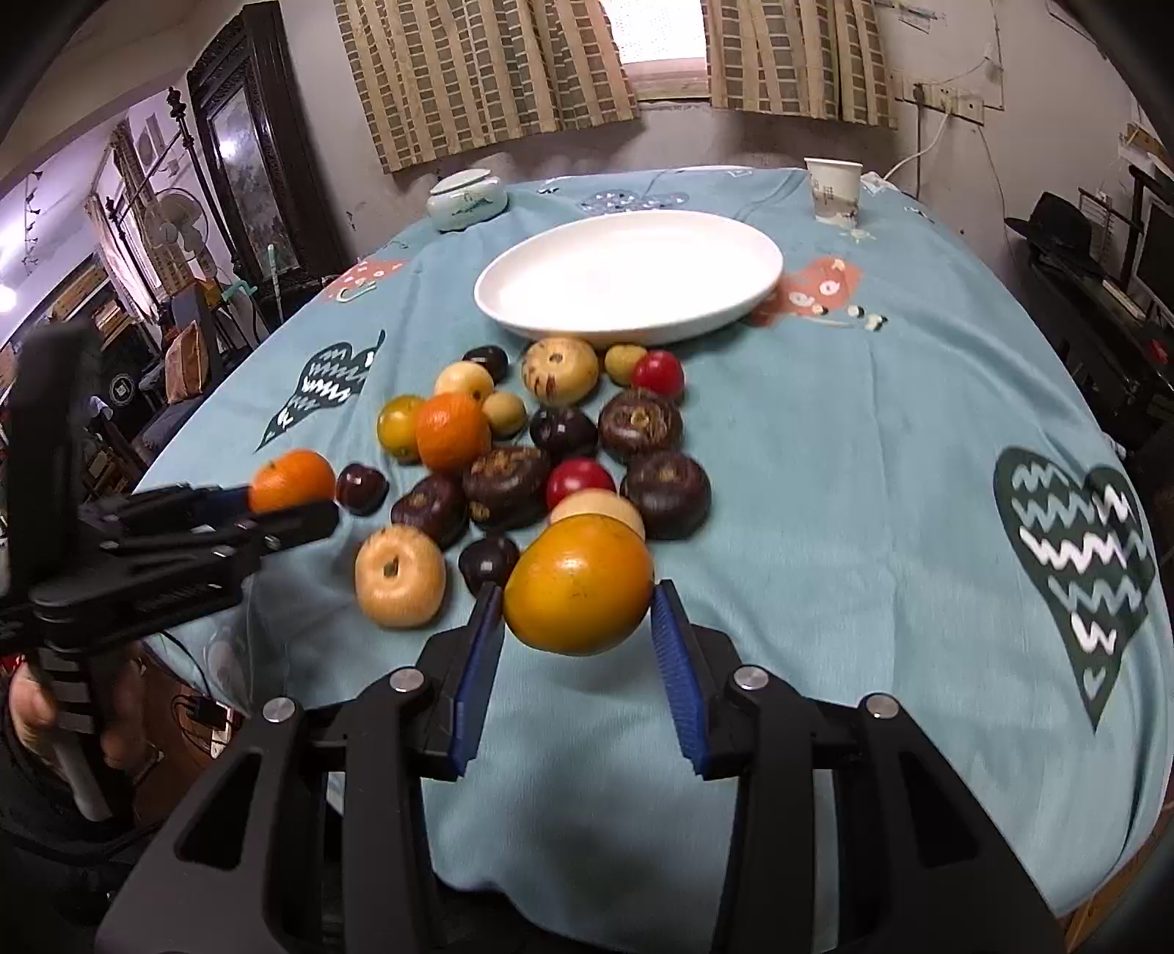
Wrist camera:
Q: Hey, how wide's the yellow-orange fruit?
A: 3.6 centimetres
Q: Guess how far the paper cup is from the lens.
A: 37.3 centimetres
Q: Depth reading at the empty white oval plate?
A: 35.9 centimetres
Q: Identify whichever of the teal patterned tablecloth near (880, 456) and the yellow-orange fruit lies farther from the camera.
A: the teal patterned tablecloth
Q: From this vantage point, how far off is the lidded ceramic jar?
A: 60.0 centimetres
